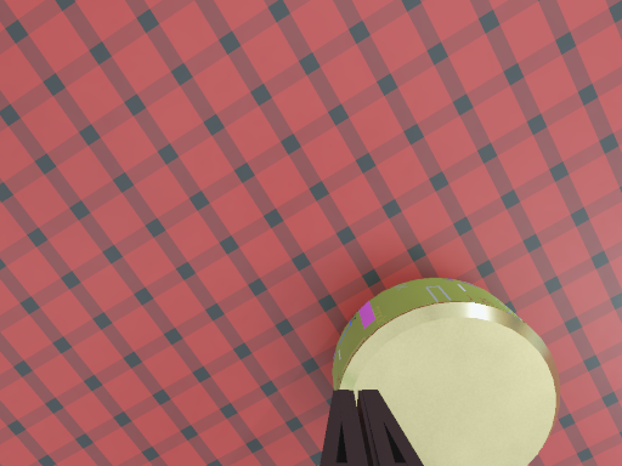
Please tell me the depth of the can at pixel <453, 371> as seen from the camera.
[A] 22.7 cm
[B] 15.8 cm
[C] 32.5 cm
[B]

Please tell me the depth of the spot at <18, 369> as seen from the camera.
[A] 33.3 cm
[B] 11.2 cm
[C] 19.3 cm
[C]

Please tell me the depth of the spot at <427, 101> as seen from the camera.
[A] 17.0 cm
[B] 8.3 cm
[A]

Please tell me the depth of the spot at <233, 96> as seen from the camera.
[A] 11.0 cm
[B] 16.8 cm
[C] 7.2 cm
[B]

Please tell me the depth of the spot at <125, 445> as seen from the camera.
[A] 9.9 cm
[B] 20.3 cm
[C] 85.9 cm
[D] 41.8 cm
[B]

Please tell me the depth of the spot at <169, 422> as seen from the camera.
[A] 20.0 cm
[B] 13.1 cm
[A]

